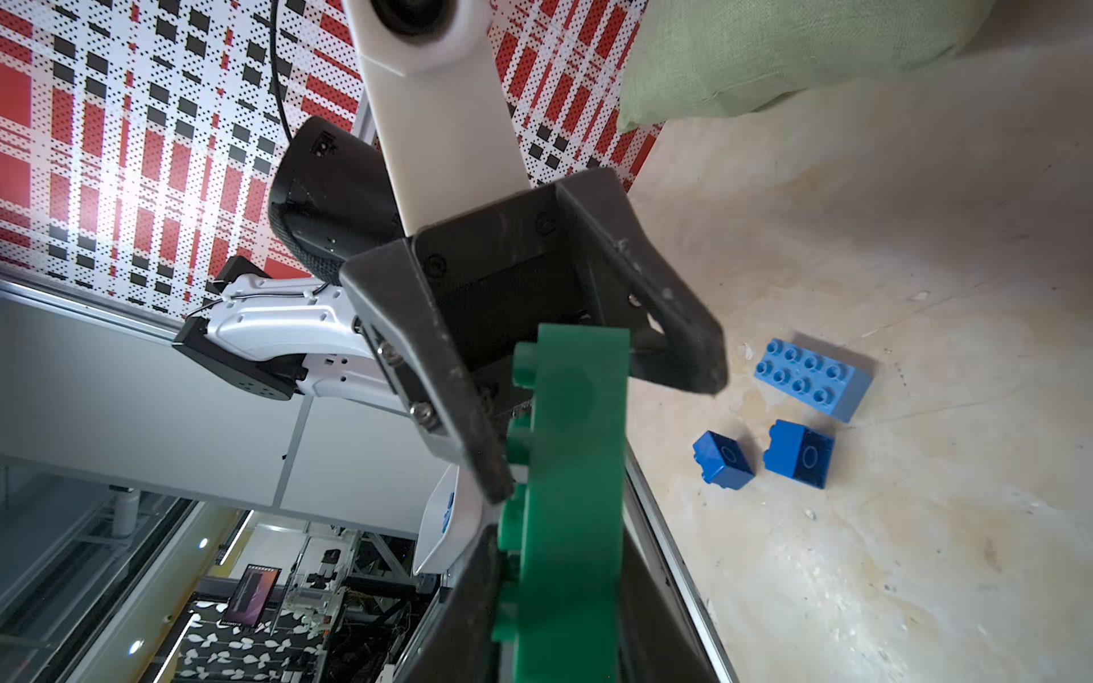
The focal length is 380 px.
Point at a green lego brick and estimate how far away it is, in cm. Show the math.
Pixel: (567, 473)
Edge pixels: (507, 502), (623, 507)
Span in the image = √((623 - 507)² + (507 - 502)²) = 116 px
Actual span ≈ 2.5 cm
Depth = focal length · actual span / span in the image = 380 · 2.5 / 116 = 8.2 cm
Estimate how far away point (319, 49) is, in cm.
55.3
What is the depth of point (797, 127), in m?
0.37
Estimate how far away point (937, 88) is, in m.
0.27
